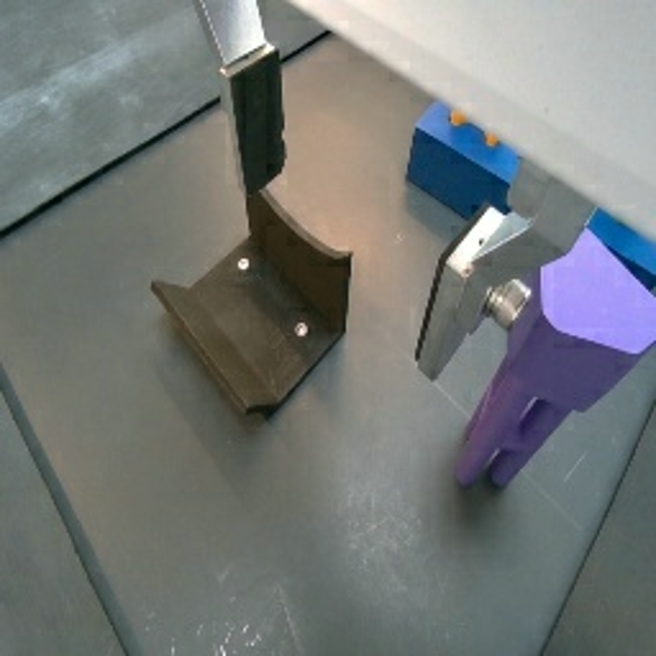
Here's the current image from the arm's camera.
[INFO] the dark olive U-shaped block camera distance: 0.34 m
